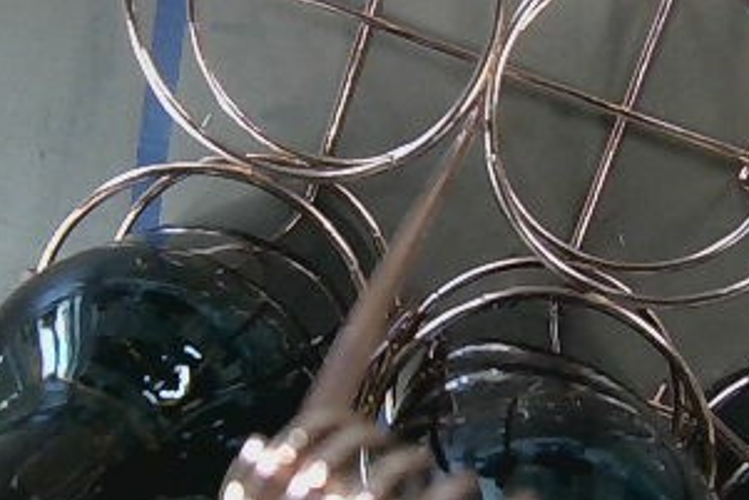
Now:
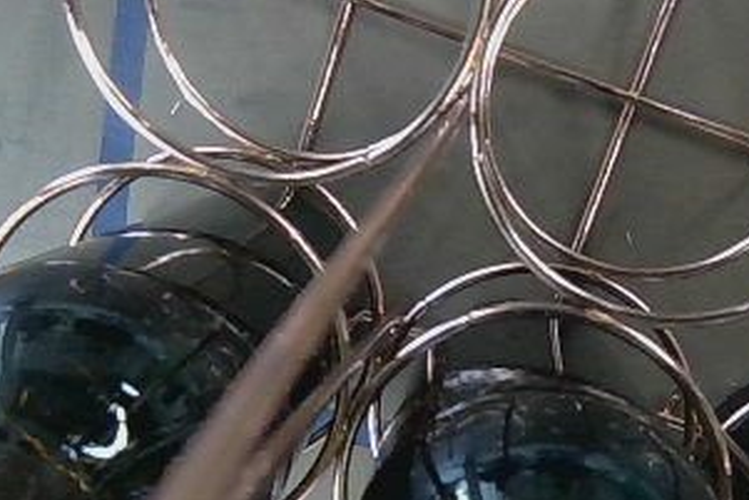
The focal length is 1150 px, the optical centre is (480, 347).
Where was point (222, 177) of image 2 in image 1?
[264, 174]
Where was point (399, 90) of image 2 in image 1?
[409, 104]
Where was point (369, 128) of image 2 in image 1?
[383, 137]
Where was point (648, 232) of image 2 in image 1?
[638, 232]
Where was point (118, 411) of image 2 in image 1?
[184, 371]
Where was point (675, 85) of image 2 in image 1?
[662, 101]
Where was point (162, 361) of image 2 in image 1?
[220, 329]
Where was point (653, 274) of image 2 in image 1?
[643, 268]
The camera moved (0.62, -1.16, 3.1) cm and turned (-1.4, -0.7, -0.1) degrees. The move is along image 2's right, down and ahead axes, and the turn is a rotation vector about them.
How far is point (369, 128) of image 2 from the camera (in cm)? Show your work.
Same point in image 1: (383, 137)
Lens distortion: small
With the camera's turn undone = (383, 137) rotated by (1.4, 0.7, 0.1) degrees = (397, 108)
Parallax in x = 397 - 369 = 28 px
Pixels from centre = 397 - 480 = -83 px
Depth = (focal length * move right - pixels from centre * move ahead) / parallax = (1150 * 0.62 - (-83) * 3.1) / 28 = (713 - (-257.3)) / 28 = 970.3 / 28 = 34.7 cm
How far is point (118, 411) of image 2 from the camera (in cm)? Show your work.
Same point in image 1: (184, 371)
Lens distortion: small
With the camera's turn undone = (184, 371) rotated by (1.4, 0.7, 0.1) degrees = (199, 342)
Parallax in x = 199 - 118 = 81 px
Pixels from centre = 199 - 480 = -281 px
Depth = (focal length * move right - pixels from centre * move ahead) / parallax = (1150 * 0.62 - (-281) * 3.1) / 81 = (713 - (-871.1)) / 81 = 1584.1 / 81 = 19.6 cm
